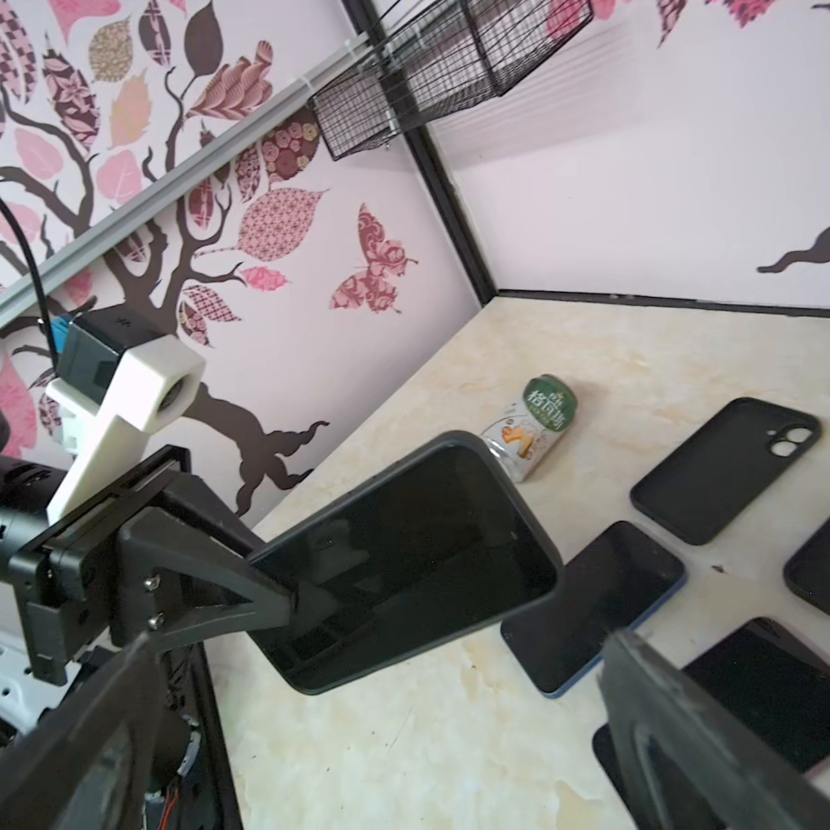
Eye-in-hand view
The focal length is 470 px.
What depth does the camera see the black phone case at <701, 485> at?
A: 40.5 centimetres B: 18.8 centimetres C: 87.3 centimetres D: 8.7 centimetres
A
What's the lateral misalignment of the black phone case at <701, 485> relative to the jaws?
A: left: 28.4 centimetres B: right: 28.4 centimetres
B
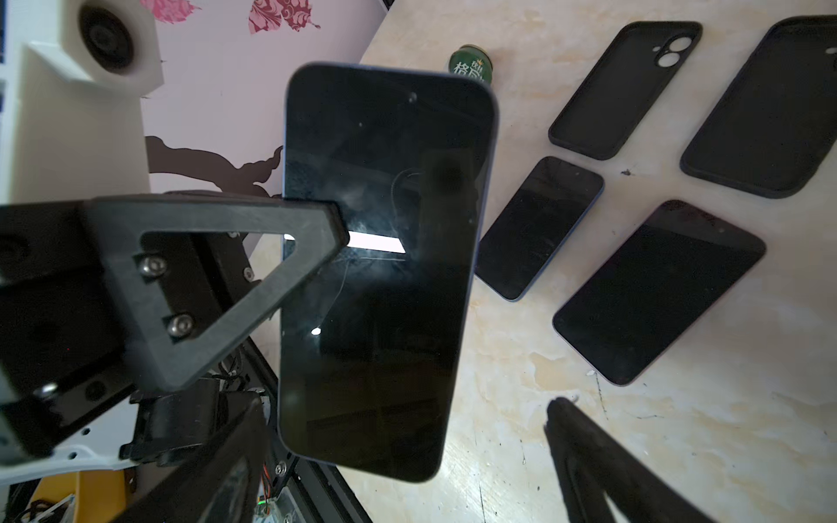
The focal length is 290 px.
What depth does the camera see the black phone case at <620, 89> at?
A: 30.9 centimetres B: 15.2 centimetres
A
What's the lateral misalignment of the black phone case at <620, 89> relative to the jaws?
A: right: 23.1 centimetres B: left: 23.1 centimetres
A
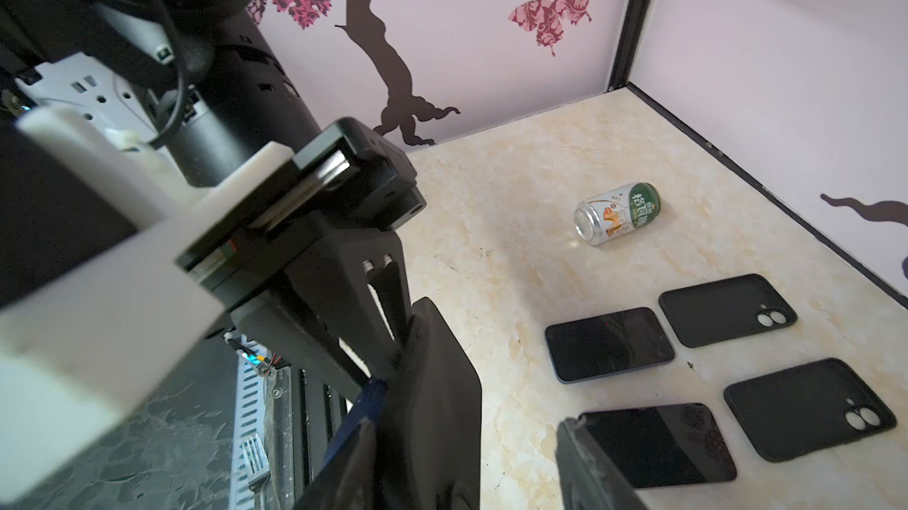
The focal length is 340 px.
What depth does the camera see the drink can at <612, 214> at?
A: 11.5 centimetres B: 23.4 centimetres C: 47.7 centimetres
C
What's the lateral misalignment of the drink can at <612, 214> relative to the jaws?
A: right: 21.2 centimetres B: left: 21.2 centimetres
A
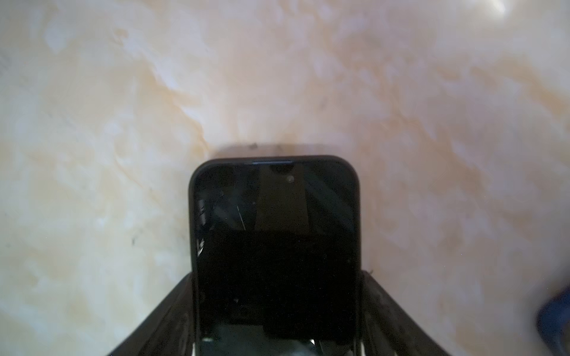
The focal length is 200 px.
What depth does the camera see the phone at <276, 210> at?
A: 5.4 centimetres B: 8.6 centimetres C: 2.2 centimetres D: 3.5 centimetres
B
What's the lateral misalignment of the phone at <276, 210> relative to the jaws, in centimetres?
right: 0.1 centimetres
